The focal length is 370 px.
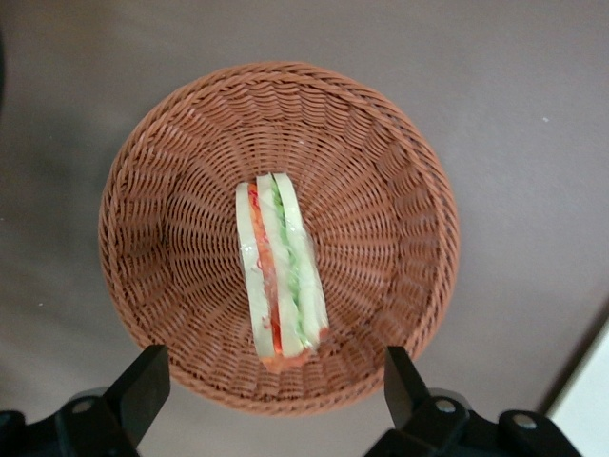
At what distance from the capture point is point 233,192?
12.90 inches

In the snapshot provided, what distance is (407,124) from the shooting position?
0.27 m

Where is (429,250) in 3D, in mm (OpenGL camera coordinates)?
(99, -14, -297)

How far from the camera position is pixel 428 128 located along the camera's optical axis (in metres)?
0.32

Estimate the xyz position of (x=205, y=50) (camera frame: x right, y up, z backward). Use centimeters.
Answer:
(-9.0, 16.1, -32.3)

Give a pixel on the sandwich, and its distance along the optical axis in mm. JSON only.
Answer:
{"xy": [279, 271], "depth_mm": 260}

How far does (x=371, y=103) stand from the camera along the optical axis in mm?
268

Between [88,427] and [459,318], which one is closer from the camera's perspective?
[88,427]

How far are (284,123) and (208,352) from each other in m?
0.22

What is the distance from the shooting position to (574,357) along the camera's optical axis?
14.01 inches

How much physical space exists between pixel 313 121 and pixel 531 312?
0.27 m

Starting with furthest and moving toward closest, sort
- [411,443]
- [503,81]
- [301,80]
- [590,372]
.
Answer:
[590,372], [503,81], [301,80], [411,443]

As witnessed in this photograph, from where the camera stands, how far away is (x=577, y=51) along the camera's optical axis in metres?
0.31

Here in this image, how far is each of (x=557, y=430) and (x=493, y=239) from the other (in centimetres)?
27.2

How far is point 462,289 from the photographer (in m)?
0.35

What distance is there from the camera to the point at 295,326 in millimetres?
238

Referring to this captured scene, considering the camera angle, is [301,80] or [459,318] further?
[459,318]

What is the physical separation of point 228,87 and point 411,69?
15.6 cm
